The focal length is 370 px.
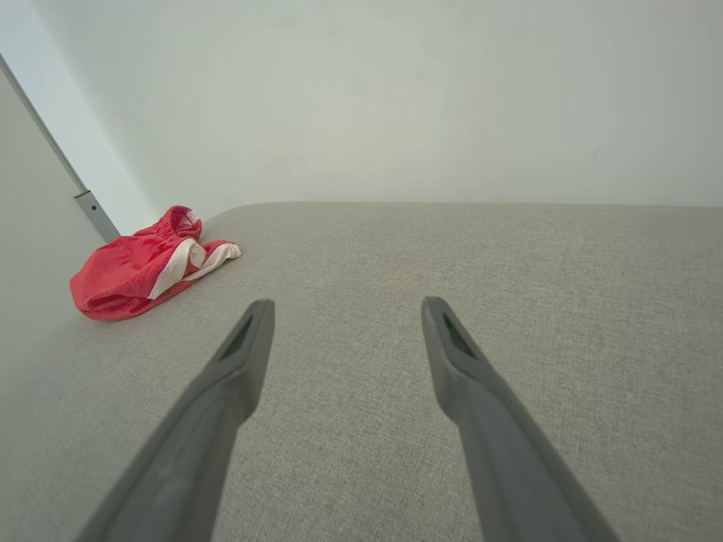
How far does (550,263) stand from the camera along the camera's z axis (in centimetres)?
26.8

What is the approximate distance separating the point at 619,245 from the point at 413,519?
23.8 centimetres

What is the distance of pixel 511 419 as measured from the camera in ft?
0.222

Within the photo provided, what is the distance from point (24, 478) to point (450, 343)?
13.83 inches

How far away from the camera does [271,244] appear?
43.0cm

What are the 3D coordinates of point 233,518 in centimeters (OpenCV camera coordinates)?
(-6.8, 13.1, 18.2)

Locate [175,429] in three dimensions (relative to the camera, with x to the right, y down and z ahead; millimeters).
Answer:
(-34, 29, 64)

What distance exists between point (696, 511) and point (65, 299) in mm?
1251

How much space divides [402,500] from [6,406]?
1.333 feet

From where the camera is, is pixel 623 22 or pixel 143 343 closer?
pixel 143 343

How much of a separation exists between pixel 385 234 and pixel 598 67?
313 millimetres

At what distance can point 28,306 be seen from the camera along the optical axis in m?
0.910

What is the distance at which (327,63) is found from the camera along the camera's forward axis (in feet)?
1.919

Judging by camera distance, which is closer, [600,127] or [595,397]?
[595,397]

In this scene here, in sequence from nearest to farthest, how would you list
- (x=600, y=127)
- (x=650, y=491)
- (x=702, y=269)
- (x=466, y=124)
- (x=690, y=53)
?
(x=650, y=491) < (x=702, y=269) < (x=690, y=53) < (x=600, y=127) < (x=466, y=124)

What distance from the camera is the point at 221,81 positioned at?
0.709m

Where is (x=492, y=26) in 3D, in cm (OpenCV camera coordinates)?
(15.7, -29.1, 45.2)

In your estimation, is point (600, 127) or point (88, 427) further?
point (600, 127)

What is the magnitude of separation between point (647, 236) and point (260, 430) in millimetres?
304

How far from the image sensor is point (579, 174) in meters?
0.487

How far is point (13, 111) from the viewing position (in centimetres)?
87.1

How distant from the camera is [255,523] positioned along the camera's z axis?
6.96 inches

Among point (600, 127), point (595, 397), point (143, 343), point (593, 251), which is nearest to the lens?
point (595, 397)
